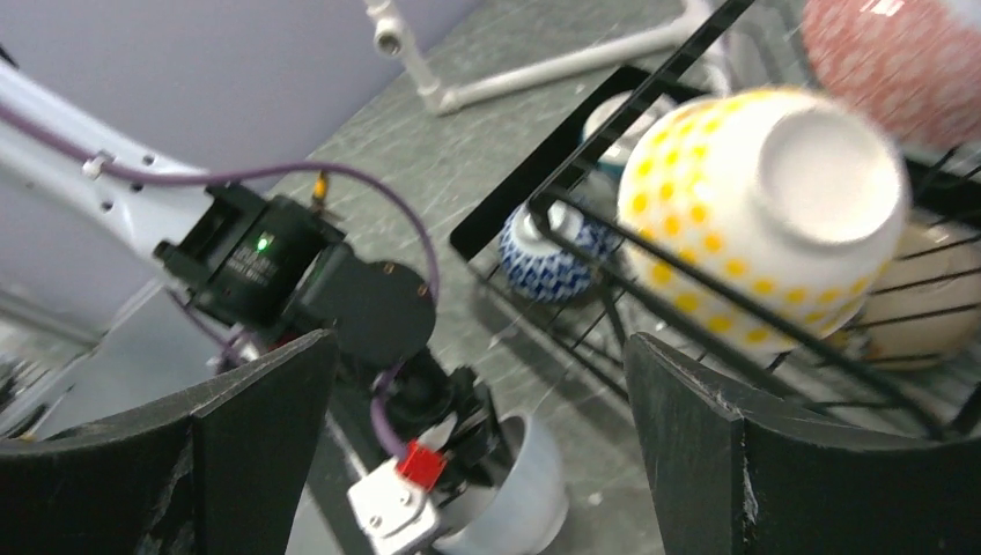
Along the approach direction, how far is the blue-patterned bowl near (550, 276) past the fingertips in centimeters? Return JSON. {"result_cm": 21.6}
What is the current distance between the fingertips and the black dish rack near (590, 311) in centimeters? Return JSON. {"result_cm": 35.3}
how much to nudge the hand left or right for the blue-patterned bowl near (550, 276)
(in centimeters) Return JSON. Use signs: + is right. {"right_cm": 5.1}
